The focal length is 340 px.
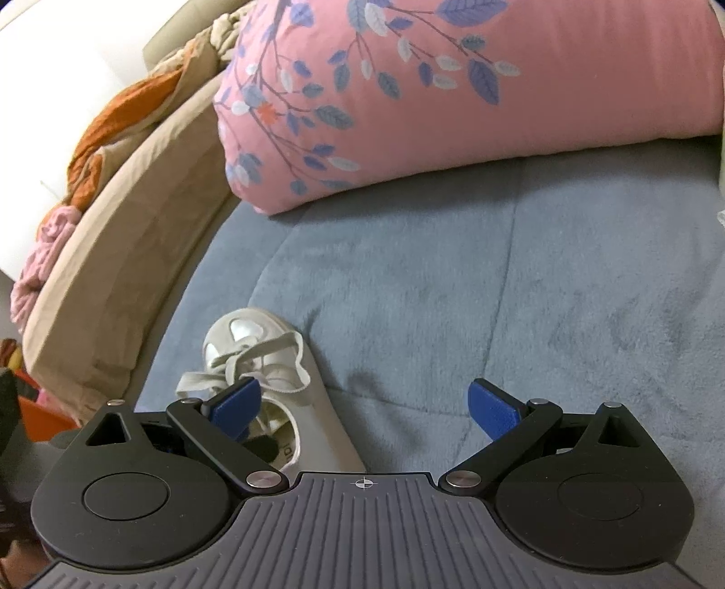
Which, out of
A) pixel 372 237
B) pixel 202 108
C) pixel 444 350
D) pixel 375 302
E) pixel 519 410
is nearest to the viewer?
pixel 519 410

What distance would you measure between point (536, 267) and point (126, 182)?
34.94 inches

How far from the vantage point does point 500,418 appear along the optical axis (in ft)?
0.338

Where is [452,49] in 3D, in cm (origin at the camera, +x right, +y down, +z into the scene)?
(7.0, -19.9, 20.5)

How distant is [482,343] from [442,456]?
0.304ft

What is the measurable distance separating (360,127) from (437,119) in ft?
0.241

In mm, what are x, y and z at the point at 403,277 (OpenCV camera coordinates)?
(38, -23, 322)

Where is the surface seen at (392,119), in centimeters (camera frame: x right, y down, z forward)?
(2.6, -16.6, 27.5)

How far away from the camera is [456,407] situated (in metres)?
0.238

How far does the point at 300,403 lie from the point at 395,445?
0.303 feet

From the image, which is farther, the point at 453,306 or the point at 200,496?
the point at 453,306

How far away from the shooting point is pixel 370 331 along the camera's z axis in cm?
30.7

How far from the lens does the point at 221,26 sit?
94.7 centimetres

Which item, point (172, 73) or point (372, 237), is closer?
point (372, 237)

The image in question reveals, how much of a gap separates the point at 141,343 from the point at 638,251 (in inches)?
36.34

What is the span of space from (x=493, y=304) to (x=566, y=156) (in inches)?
7.42

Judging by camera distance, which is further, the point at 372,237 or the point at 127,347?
the point at 127,347

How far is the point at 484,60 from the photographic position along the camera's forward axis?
0.204m

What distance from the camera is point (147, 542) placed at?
36mm

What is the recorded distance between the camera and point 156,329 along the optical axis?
73.5cm

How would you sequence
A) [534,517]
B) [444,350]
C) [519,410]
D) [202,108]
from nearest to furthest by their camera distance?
[534,517] → [519,410] → [444,350] → [202,108]

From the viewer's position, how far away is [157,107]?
85.2 centimetres

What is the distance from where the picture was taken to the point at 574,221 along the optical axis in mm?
252
